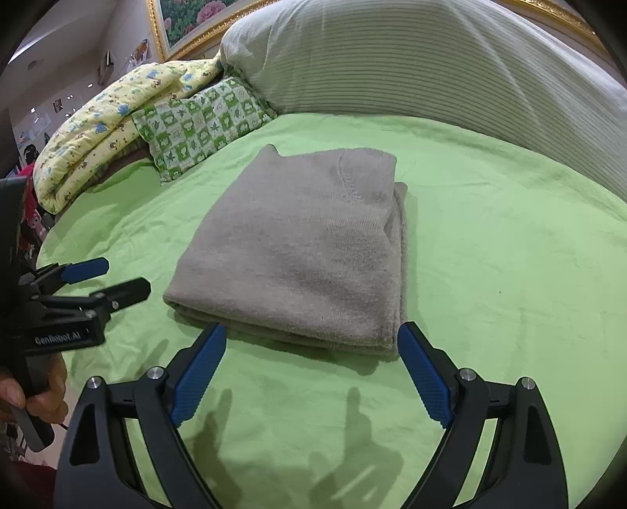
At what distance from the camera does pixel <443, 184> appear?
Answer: 29.3 centimeters
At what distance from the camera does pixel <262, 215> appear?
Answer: 21.9 centimeters
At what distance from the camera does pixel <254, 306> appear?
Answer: 17.6 centimeters
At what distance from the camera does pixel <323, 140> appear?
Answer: 41.7 centimeters
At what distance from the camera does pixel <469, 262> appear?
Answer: 21.5 centimeters
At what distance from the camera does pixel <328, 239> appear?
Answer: 18.6 centimeters
